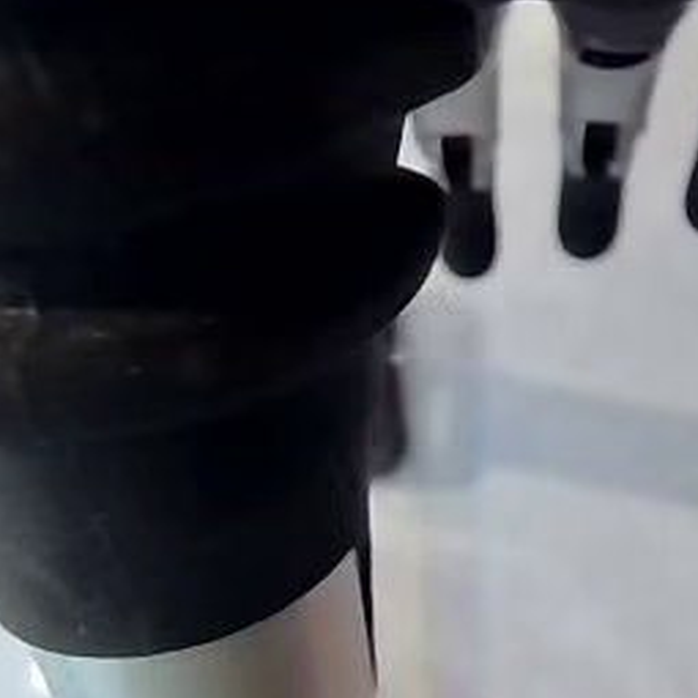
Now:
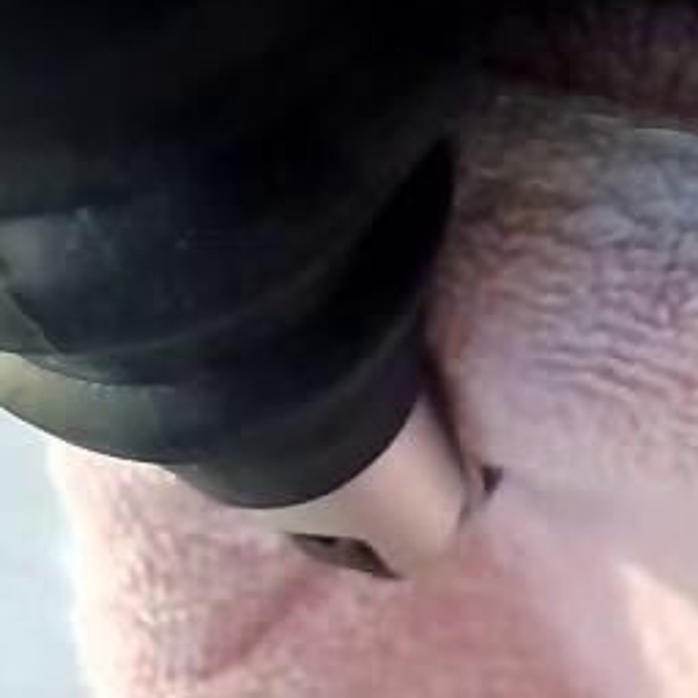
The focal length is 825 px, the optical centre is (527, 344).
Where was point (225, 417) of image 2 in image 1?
moved
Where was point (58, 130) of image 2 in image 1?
on the gripper
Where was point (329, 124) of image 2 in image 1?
on the gripper
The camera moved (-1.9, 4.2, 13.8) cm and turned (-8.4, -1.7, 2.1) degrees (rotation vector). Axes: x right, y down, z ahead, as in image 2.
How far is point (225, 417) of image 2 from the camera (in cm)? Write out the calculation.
In image 1: it moved, so can't triangulate
Depth: about 6.5 cm
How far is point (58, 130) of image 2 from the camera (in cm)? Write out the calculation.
In image 1: it moves with the camera, so can't triangulate
Depth: about 4.9 cm
